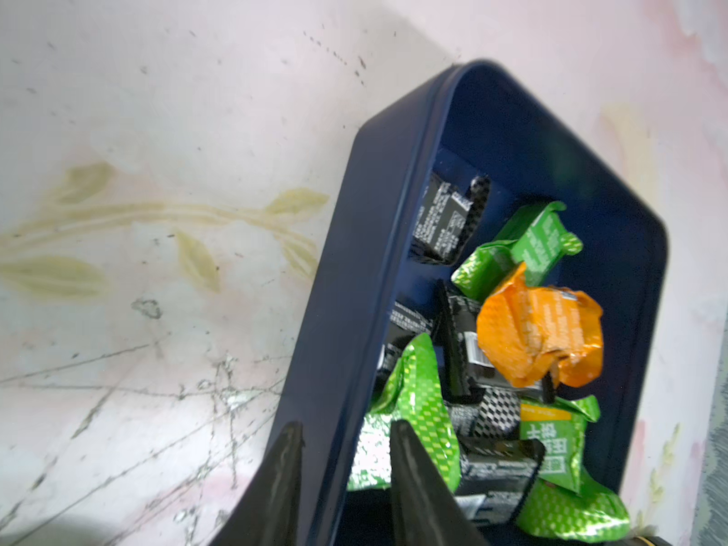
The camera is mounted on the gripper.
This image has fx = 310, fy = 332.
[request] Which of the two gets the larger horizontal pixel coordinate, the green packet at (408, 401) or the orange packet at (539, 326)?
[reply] The orange packet.
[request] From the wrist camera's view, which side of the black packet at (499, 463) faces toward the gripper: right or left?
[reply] Left.
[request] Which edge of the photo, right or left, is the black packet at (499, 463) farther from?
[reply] Left.
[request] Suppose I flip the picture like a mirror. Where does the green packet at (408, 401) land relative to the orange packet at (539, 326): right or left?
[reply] Right.
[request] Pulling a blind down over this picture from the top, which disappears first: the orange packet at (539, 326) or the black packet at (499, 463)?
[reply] The orange packet.
